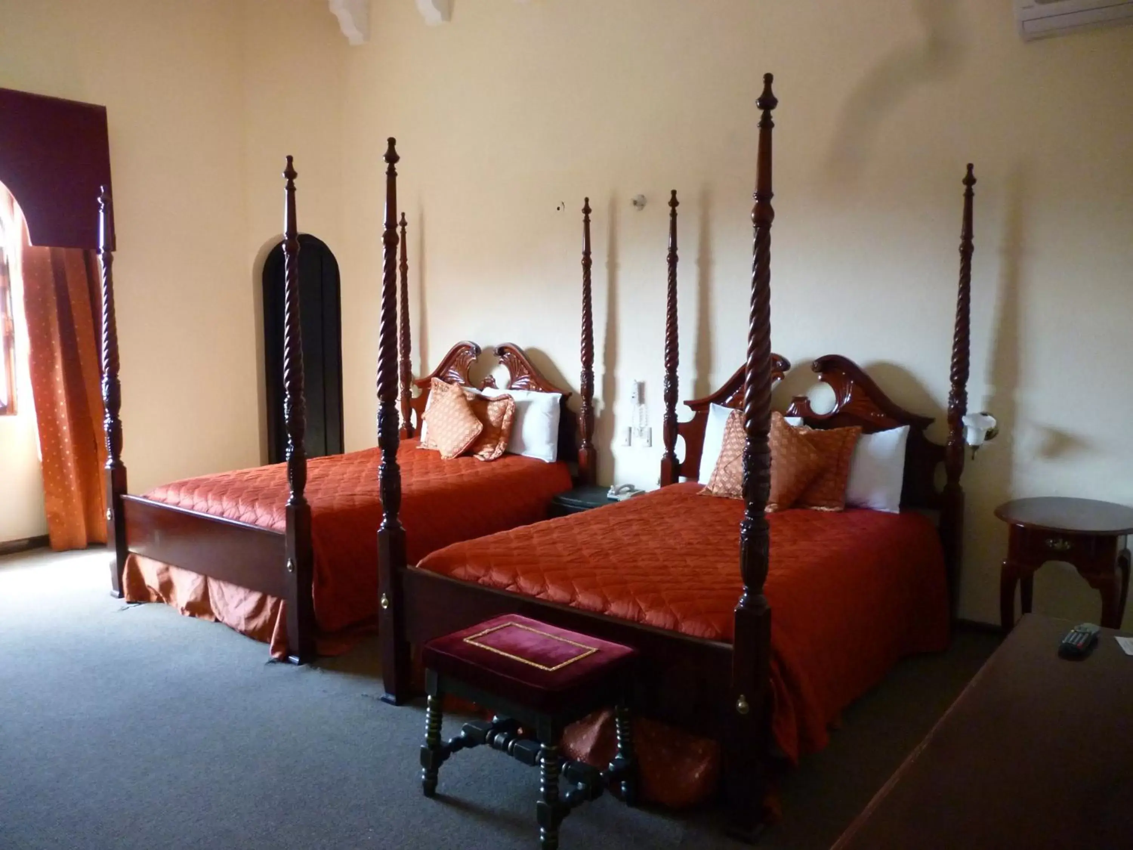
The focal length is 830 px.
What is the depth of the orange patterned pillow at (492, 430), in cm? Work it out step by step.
Opposite edges: (491, 396), (491, 460)
Real size across the line of sight: about 34.7 cm
Apparent size = 460 - 396 = 64 px
Distance from the camera = focal length * real size / apparent size = 830 * 34.7 / 64 = 450.0 cm
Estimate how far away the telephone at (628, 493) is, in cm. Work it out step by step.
Opposite edges: (606, 495), (644, 490)
Real size across the line of sight: about 19.1 cm
Apparent size = sqrt((644 - 606)^2 + (495 - 490)^2) = 38 px
Distance from the camera = focal length * real size / apparent size = 830 * 19.1 / 38 = 417.2 cm
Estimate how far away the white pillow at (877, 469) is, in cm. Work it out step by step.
Opposite edges: (903, 425), (892, 513)
Real size across the line of sight: about 35.7 cm
Apparent size = sqrt((903 - 892)^2 + (513 - 425)^2) = 89 px
Distance from the camera = focal length * real size / apparent size = 830 * 35.7 / 89 = 332.9 cm
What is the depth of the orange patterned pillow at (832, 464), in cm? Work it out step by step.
Opposite edges: (829, 429), (829, 510)
Real size across the line of sight: about 32.7 cm
Apparent size = 510 - 429 = 81 px
Distance from the camera = focal length * real size / apparent size = 830 * 32.7 / 81 = 335.1 cm
